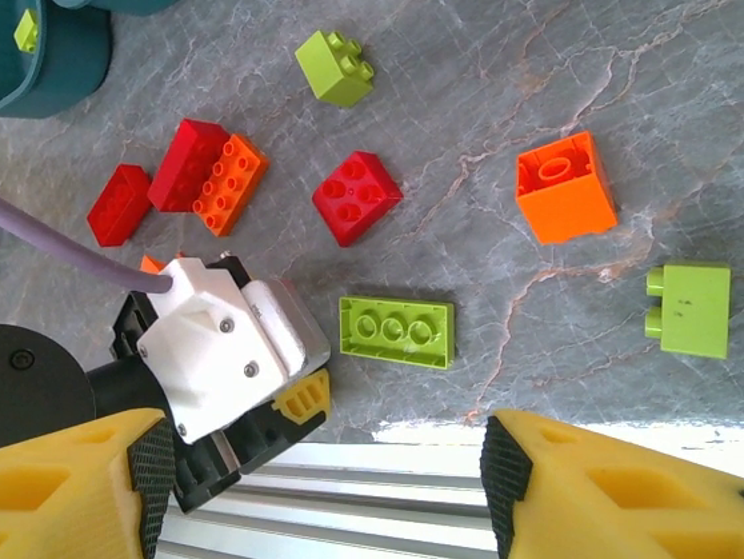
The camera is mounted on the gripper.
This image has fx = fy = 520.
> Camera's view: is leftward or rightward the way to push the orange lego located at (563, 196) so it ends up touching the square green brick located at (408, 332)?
Leftward.
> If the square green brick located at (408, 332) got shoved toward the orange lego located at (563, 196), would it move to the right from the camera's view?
Yes.
